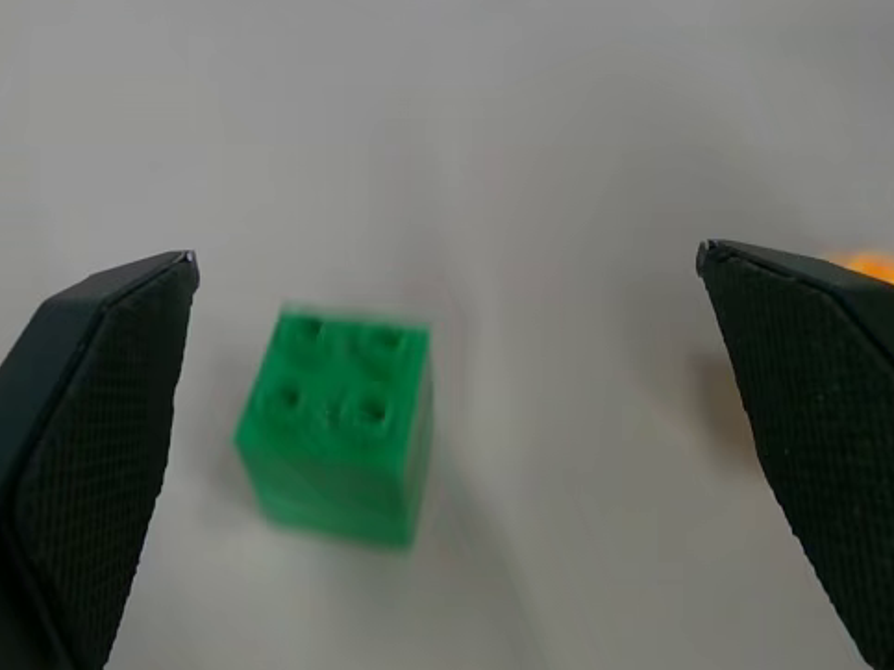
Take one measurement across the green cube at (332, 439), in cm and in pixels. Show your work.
Physical span ≈ 4.6 cm
Edges: (319, 532), (350, 316)
Span in the image = √((350 - 319)² + (532 - 316)²) = 218 px
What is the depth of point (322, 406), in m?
0.135
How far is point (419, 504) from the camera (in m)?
0.153
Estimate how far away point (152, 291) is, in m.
0.086
